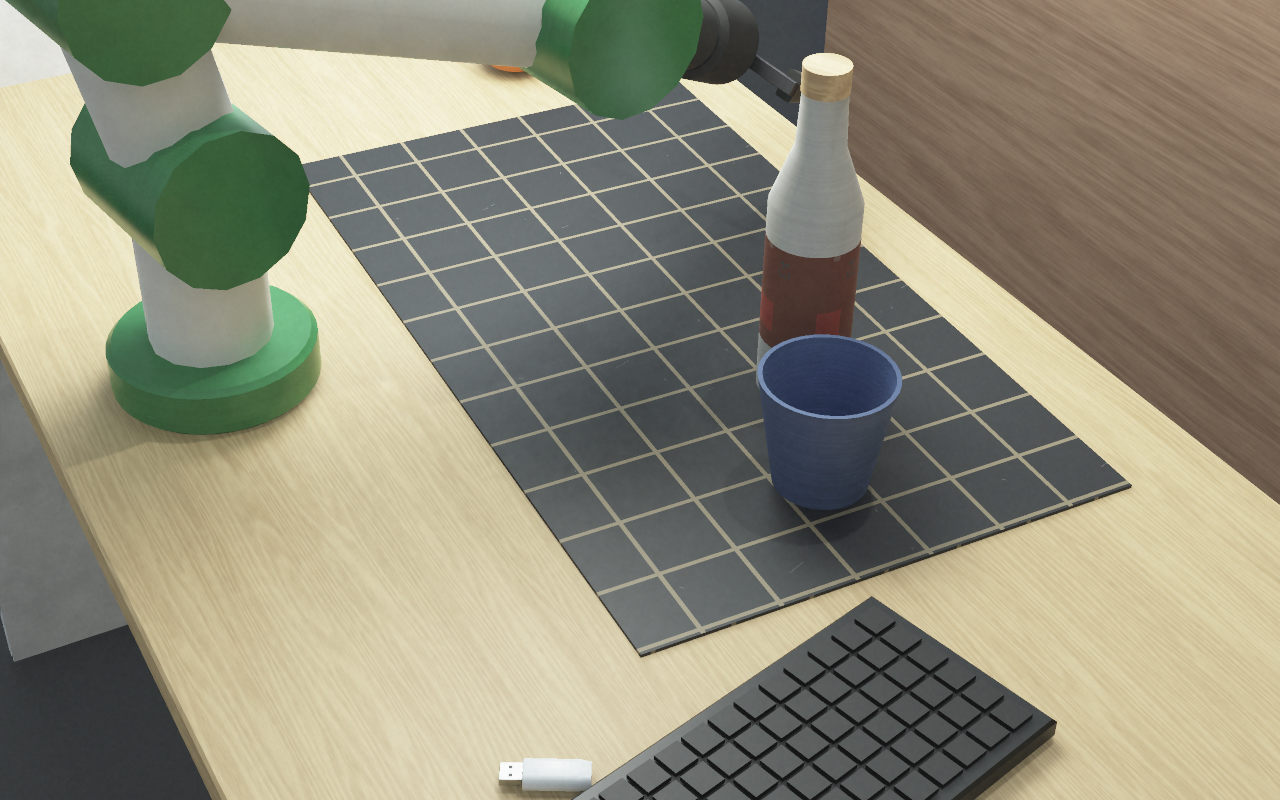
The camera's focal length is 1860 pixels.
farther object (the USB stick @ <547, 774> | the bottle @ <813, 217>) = The bottle.
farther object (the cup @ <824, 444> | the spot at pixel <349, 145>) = The spot at pixel <349, 145>.
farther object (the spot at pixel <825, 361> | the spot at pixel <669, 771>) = The spot at pixel <825, 361>.
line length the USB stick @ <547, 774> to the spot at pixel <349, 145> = 69 centimeters.
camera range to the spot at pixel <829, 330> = 118 centimeters.
